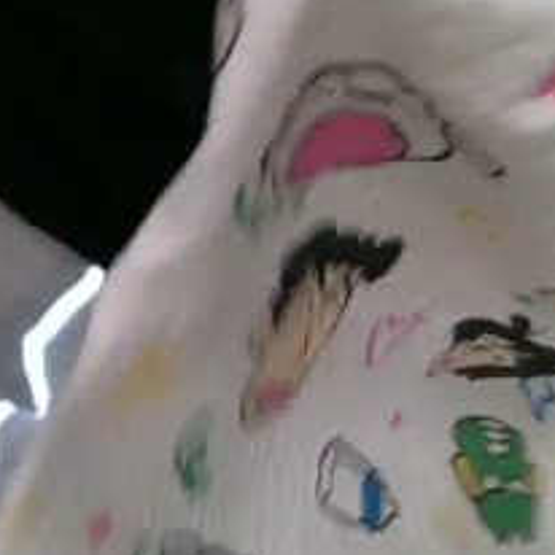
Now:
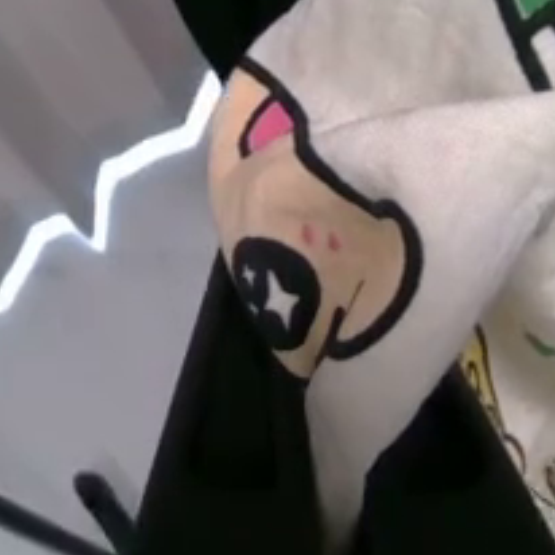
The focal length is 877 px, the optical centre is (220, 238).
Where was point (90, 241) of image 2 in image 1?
[45, 417]
